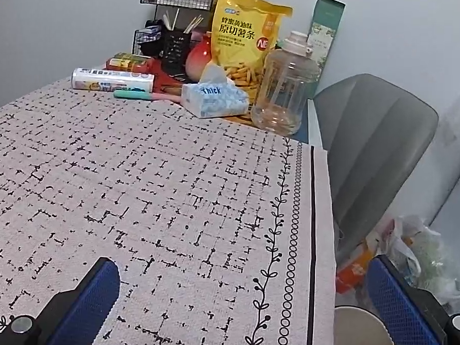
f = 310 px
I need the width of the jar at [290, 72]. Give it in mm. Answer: 113 mm.
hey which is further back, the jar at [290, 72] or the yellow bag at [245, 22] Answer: The yellow bag.
